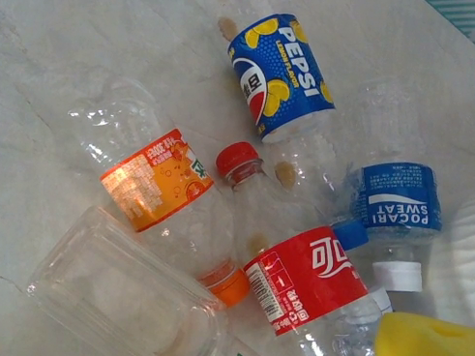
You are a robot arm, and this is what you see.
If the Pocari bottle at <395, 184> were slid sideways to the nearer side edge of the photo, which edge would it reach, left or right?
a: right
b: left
a
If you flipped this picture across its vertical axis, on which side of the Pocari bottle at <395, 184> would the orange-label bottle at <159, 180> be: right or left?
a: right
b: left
a
